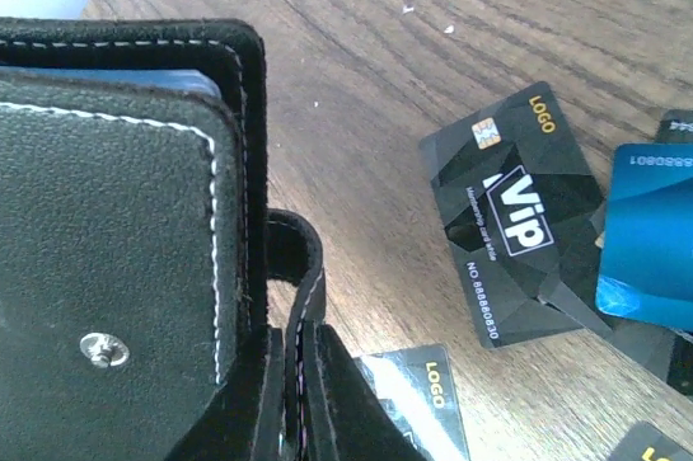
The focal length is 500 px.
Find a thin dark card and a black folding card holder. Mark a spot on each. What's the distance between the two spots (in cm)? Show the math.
Thin dark card: at (516, 191), depth ≈ 17.7 cm
Black folding card holder: at (84, 241), depth ≈ 7.3 cm
Difference in the image plane ≈ 11.3 cm
Depth difference = 17.7 - 7.3 = 10.4 cm
Distance = √(difference in the image plane² + depth difference²) = √(11.3² + 10.4²) = 15.4 cm
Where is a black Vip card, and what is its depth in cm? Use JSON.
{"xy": [411, 379], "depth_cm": 18.4}
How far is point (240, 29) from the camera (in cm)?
7.1
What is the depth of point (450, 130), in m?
0.200
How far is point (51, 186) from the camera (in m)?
0.067
